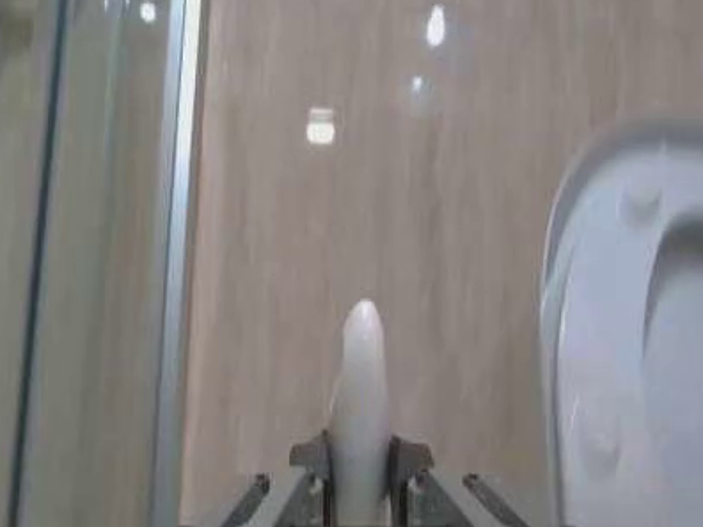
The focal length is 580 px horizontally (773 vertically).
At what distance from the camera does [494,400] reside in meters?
0.79

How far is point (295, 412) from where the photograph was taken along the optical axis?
0.75 metres

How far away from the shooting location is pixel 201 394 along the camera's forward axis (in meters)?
0.75

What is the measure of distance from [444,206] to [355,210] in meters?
0.13

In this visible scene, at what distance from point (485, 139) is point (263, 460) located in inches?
18.20

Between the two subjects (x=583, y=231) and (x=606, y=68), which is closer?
(x=583, y=231)

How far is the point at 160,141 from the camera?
0.74 meters

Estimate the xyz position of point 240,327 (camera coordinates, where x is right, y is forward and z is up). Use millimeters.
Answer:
(-149, 764, -64)

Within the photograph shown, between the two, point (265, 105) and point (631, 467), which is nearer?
point (631, 467)

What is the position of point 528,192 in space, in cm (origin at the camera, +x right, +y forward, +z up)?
(25.4, 84.3, 7.7)

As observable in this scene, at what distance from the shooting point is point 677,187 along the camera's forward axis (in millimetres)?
589

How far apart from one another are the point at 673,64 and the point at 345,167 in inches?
21.06

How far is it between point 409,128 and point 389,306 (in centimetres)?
19.8

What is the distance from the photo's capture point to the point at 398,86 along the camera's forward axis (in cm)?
84.6

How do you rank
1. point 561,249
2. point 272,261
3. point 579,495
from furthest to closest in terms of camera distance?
point 272,261, point 561,249, point 579,495

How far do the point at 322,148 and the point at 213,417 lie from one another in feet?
1.03

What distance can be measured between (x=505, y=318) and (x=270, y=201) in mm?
348

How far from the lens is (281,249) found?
787 mm

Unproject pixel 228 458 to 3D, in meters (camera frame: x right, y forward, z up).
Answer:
(-0.160, 0.736, -0.188)

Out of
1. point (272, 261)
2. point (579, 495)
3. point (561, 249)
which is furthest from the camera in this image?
point (272, 261)

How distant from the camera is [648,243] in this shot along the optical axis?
21.81 inches

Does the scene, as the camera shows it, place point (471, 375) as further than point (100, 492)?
Yes

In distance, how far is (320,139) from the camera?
81.9 centimetres
